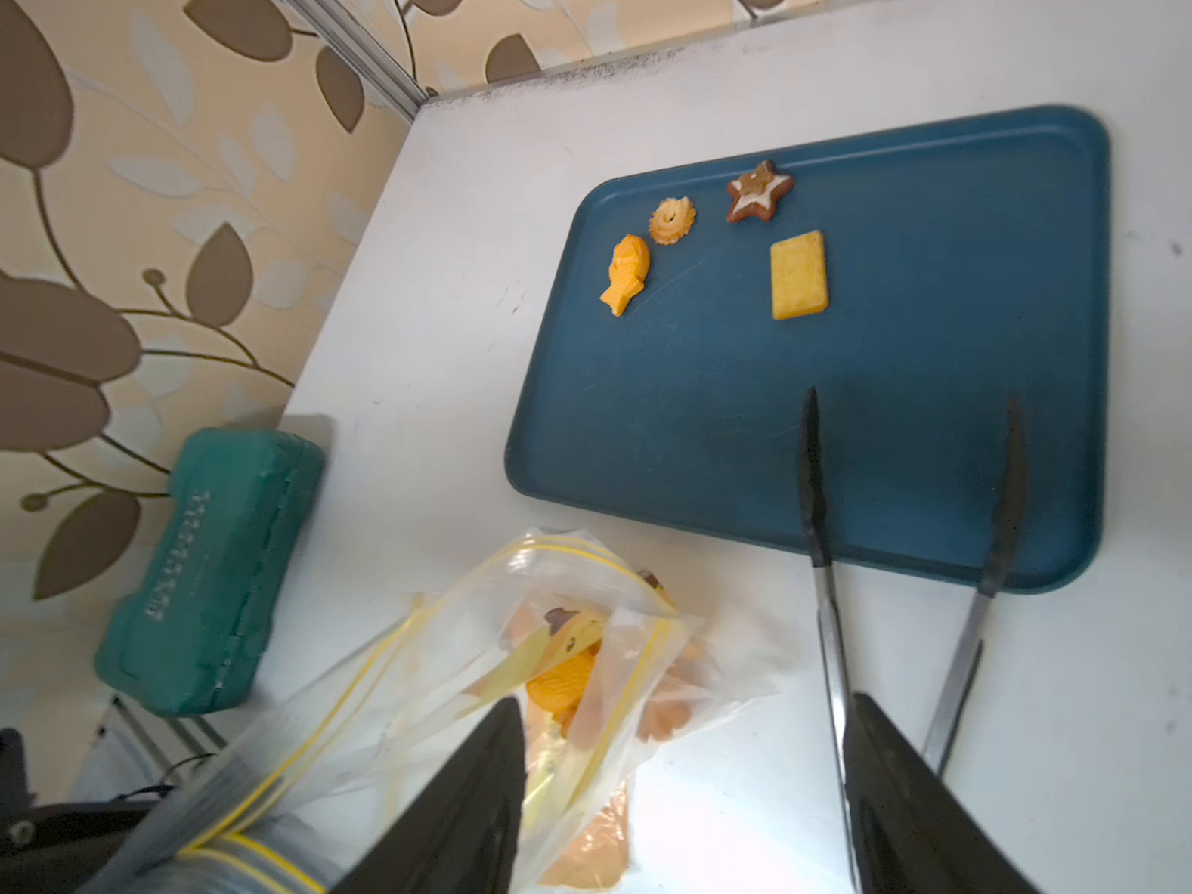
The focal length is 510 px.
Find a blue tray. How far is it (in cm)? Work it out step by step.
Location: (962, 212)
Endpoints: (538, 334), (1106, 351)
Size in pixels = √((1106 - 538)² + (351 - 334)²) = 568 px
Physical size ≈ 38.1 cm
Depth = focal length · physical size / size in pixels = 510 · 38.1 / 568 = 34.2 cm
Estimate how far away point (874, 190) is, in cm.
34.3
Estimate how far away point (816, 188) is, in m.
0.36
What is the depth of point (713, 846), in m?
0.27
